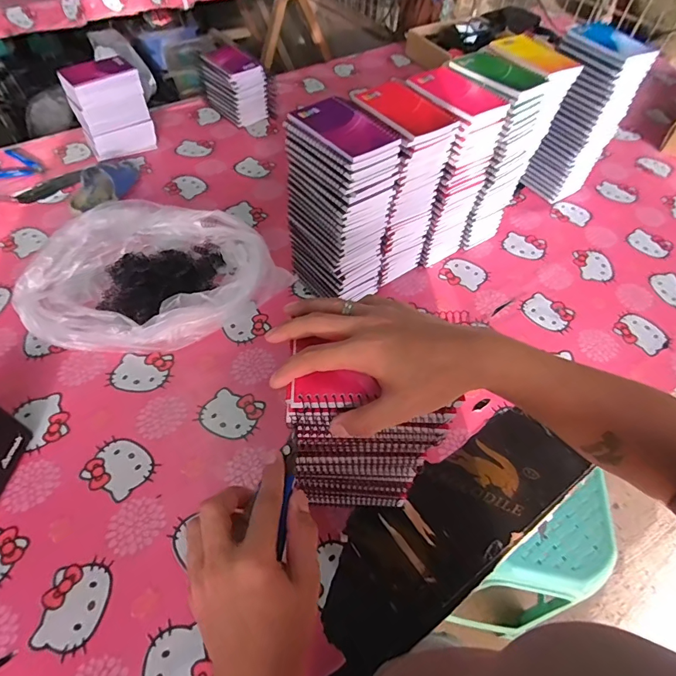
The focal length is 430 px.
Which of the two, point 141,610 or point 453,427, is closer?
point 141,610

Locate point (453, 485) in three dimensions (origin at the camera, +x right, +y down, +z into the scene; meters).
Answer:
(0.155, 0.199, 0.579)

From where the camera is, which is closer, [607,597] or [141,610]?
[141,610]

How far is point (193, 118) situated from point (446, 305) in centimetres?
84.2

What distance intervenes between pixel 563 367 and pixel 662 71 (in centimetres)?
169.7

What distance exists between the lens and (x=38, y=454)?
58.2 centimetres

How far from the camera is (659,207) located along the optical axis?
3.206 feet

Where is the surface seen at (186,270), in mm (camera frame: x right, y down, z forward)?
(-263, -118, 746)

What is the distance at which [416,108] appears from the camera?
23.65 inches

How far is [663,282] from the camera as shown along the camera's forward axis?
834 mm

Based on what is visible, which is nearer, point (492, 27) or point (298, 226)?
point (298, 226)

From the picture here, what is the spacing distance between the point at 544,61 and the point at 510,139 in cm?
17.4

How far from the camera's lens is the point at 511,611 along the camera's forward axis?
127.4 centimetres

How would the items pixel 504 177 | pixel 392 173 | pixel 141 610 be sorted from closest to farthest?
pixel 141 610 < pixel 392 173 < pixel 504 177

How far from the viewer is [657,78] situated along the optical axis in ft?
4.70

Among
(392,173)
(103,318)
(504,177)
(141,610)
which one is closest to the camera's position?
(141,610)

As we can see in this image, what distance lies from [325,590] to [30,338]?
59.1cm

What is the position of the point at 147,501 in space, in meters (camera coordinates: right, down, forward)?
(-0.244, 0.210, 0.552)

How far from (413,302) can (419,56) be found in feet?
3.29

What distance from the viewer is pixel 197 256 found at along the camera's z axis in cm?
78.3

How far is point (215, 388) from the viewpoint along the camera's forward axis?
653 millimetres

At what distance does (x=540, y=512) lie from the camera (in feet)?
1.86

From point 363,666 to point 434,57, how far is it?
148.1 centimetres
